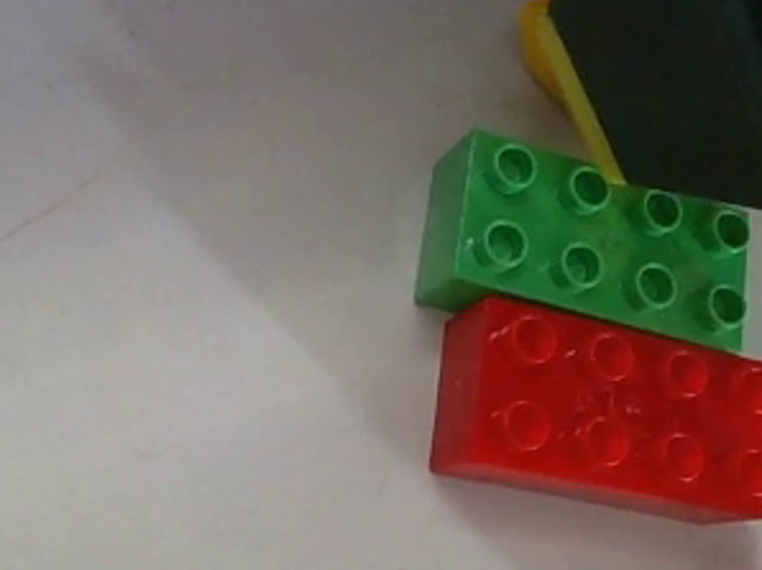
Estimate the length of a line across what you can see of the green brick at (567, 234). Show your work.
Real span ≈ 6.5 cm
Endpoints: (427, 215), (746, 260)
Span in pixels = √((746 - 427)² + (260 - 215)²) = 322 px
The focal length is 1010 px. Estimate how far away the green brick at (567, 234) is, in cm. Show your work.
Depth = focal length · real span / span in pixels = 1010 · 6.5 / 322 = 20.4 cm
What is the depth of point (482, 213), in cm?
19.0
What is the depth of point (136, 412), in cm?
18.4
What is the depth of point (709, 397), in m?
0.192
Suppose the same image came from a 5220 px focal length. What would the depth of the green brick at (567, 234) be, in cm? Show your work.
Depth = focal length · real span / span in pixels = 5220 · 6.5 / 322 = 105.4 cm
